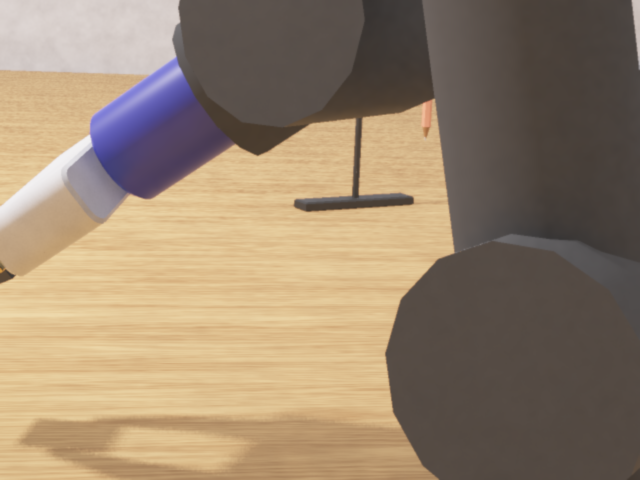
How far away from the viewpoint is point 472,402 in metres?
0.433

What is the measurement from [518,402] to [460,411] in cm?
2.4

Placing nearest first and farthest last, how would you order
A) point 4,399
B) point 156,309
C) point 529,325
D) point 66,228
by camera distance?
point 529,325, point 66,228, point 4,399, point 156,309

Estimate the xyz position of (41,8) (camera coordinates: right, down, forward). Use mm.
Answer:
(-833, -692, 3489)

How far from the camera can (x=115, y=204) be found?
23.47 inches

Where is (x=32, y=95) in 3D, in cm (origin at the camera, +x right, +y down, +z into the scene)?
(-67.7, -34.0, 274.6)

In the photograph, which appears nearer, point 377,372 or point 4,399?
point 4,399

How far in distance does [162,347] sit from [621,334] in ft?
1.669

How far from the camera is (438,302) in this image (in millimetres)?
434

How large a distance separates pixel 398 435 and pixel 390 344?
0.872 feet

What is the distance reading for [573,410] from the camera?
1.350 feet

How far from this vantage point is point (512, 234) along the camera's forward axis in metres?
0.432

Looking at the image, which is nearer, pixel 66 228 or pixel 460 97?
pixel 460 97

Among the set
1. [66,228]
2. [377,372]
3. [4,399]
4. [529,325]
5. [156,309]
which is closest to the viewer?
[529,325]

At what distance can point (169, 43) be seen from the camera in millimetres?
3566

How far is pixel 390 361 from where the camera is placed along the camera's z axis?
17.70 inches

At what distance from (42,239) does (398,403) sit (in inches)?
8.70

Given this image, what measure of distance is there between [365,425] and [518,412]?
0.987 ft

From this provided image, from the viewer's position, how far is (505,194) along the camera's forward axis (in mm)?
431

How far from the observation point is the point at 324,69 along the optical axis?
20.58 inches

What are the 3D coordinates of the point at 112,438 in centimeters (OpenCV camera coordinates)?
(-12.1, 11.5, 67.8)

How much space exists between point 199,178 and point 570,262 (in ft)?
4.134

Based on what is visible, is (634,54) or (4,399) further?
(4,399)
